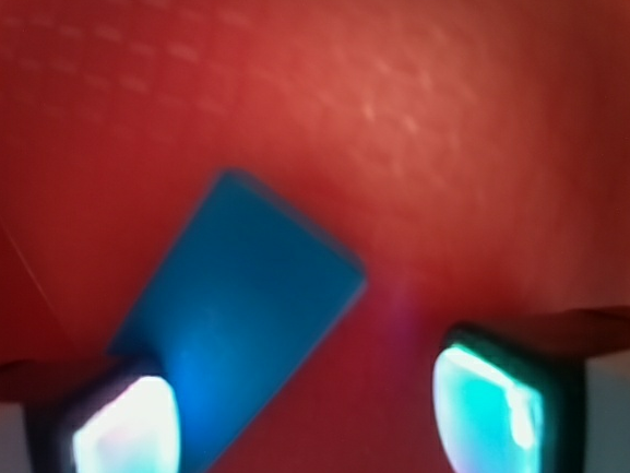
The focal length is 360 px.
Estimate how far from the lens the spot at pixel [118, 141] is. It's roughly 8.3 cm from the lens.
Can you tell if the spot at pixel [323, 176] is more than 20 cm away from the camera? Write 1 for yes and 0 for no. 0
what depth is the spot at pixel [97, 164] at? The camera is 8.4 cm from the spot at pixel [97, 164].
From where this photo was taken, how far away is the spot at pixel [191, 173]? Roughly 8.4 cm.
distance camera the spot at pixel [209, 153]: The camera is 8.4 cm from the spot at pixel [209, 153].
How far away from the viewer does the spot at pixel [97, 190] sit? Estimated at 8.4 cm.
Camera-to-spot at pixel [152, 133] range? Roughly 8.3 cm.
